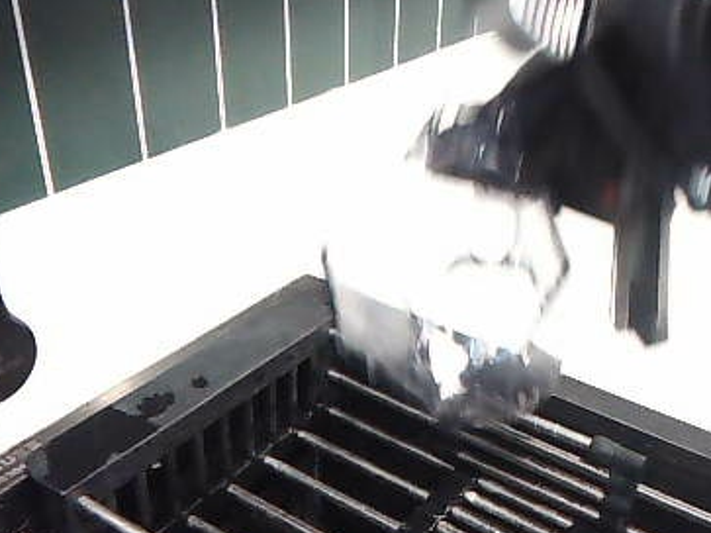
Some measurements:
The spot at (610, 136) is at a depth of 272 mm.
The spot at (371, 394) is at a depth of 566 mm.
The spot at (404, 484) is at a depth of 532 mm.
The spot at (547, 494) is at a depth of 505 mm.
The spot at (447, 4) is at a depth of 896 mm.
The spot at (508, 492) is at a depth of 520 mm.
